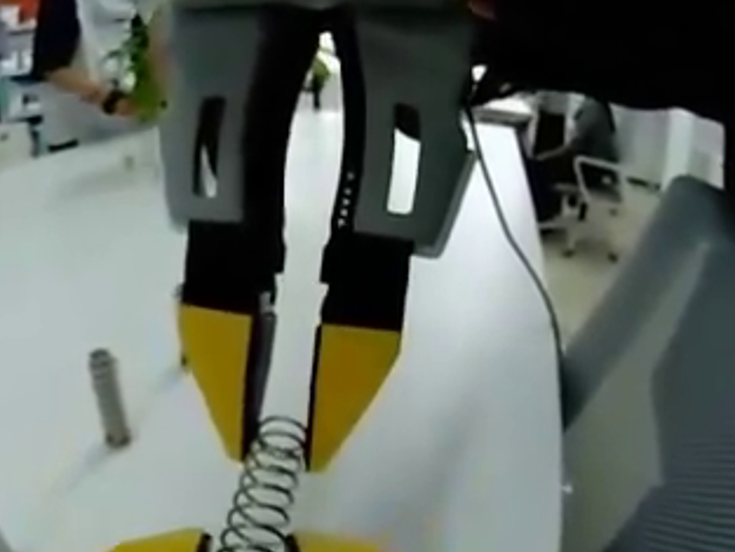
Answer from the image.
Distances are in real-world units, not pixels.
How far is pixel (111,405) away from pixel (440,463)? Answer in a sentence. The straight-line distance between pixel (111,405) and pixel (440,463) is 17.7 centimeters.
Q: distance between pixel (275,52) and pixel (362,97)? Answer in a sentence. Measured point to point, pixel (275,52) and pixel (362,97) are 2.6 centimeters apart.
Which is farther from the spot the photo was taken from, pixel (275,52) or pixel (348,470)? Answer in a sentence. Between pixel (275,52) and pixel (348,470), the more distant from the lens is pixel (348,470).
Need depth of pixel (184,146) from the camera. Answer in a sentence. The camera is separated from pixel (184,146) by 12.2 centimeters.
